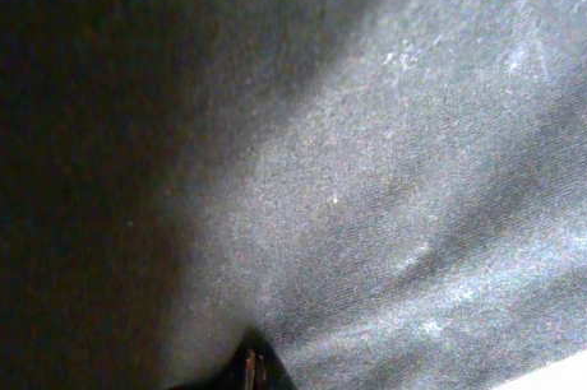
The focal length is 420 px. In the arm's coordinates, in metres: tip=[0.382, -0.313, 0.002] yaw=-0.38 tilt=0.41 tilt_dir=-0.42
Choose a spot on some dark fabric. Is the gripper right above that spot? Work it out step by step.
Dark fabric: at (345, 171)
Going straight down, the gripper lands at: (238, 343)
Offset right in the image ~ 0.026 m
Offset up in the image ~ 0.042 m
Image right, in the arm's axes = (cos(yaw), sin(yaw)) = (cos(-0.38), sin(-0.38)) = (0.929, -0.371)
Image up, in the arm's axes = (-sin(yaw), cos(yaw)) = (0.371, 0.929)
Move = offset right * image right + offset up * image up = 0.026 * (0.929, -0.371) + 0.042 * (0.371, 0.929) = (0.040, 0.029) m
New position = tip + move = (0.382, -0.313) + (0.040, 0.029) = (0.422, -0.284) m
Distance to move = sqrt(0.040**2 + 0.029**2) = 0.049 m
Lined up (within 0.02 m)? 0.049 >= 0.02, so no
